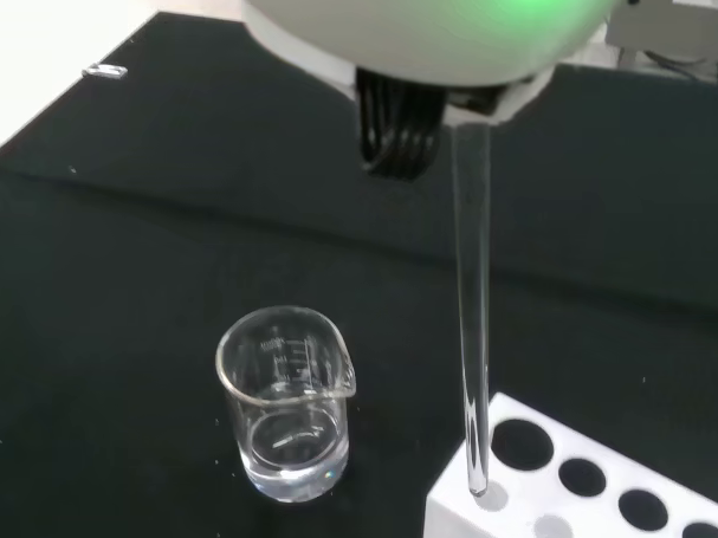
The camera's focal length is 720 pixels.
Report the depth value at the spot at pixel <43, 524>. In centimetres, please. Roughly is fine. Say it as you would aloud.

Forty-two centimetres.

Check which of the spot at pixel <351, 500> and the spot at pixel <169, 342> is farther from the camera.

The spot at pixel <169, 342>.

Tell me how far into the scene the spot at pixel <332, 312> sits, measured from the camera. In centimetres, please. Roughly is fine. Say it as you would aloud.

Fifty-two centimetres.

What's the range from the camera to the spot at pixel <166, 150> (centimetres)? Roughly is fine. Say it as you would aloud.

Sixty-seven centimetres.

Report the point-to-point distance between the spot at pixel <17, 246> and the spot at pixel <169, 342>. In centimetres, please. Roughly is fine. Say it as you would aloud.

Seventeen centimetres.

